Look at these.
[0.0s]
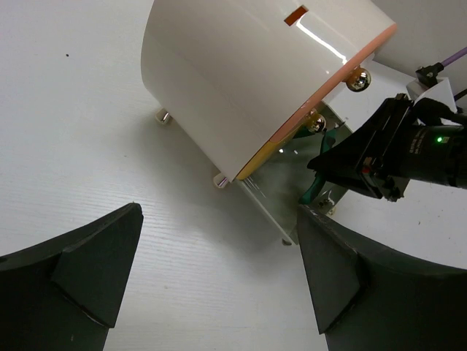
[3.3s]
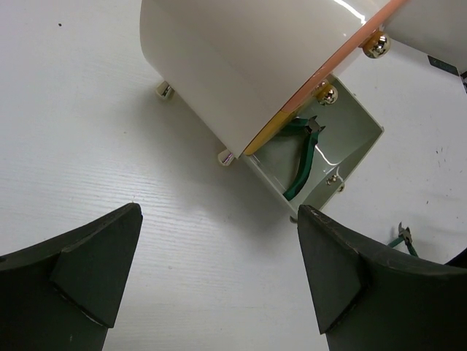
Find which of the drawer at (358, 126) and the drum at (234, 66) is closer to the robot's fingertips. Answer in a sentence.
I'd say the drum.
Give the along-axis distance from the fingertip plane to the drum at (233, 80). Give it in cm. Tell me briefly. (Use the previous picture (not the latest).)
13.2 centimetres.
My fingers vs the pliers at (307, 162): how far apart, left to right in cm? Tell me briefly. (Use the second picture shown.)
Something like 11.0 centimetres to the right.
